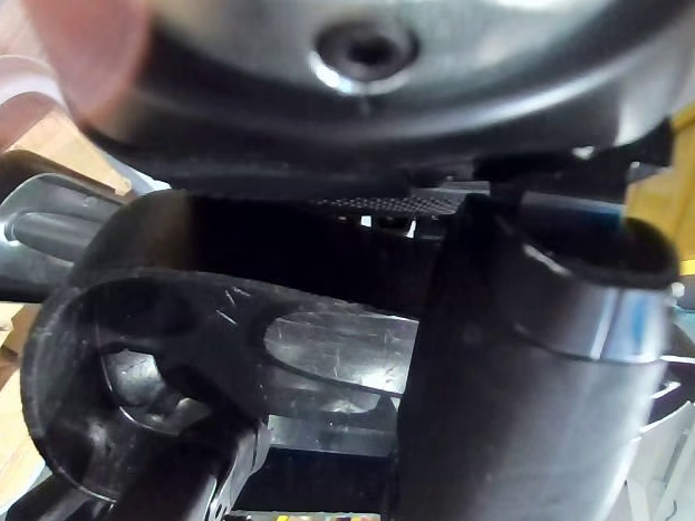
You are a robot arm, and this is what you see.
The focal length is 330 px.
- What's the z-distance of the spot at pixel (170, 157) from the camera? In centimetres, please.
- 5.6 cm
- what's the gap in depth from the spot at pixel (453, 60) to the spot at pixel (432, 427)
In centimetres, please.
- 2.3 cm
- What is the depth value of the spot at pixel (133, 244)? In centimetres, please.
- 9.1 cm
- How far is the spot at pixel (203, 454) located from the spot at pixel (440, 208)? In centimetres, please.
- 10.0 cm
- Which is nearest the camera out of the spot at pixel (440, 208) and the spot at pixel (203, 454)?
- The spot at pixel (440, 208)
